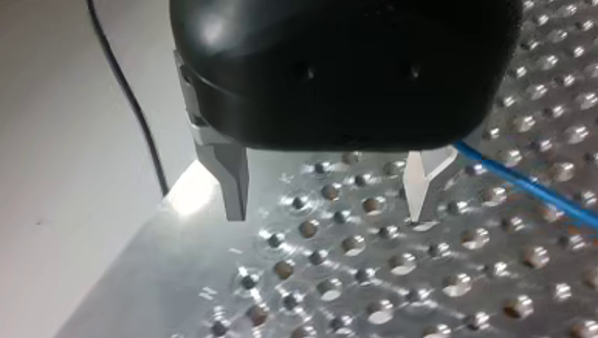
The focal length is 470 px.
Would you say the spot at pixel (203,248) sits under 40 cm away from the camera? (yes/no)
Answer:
Yes
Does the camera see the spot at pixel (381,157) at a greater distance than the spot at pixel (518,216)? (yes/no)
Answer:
Yes
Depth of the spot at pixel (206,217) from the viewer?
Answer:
Roughly 20.8 cm
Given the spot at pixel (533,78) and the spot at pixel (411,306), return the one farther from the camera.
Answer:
The spot at pixel (533,78)
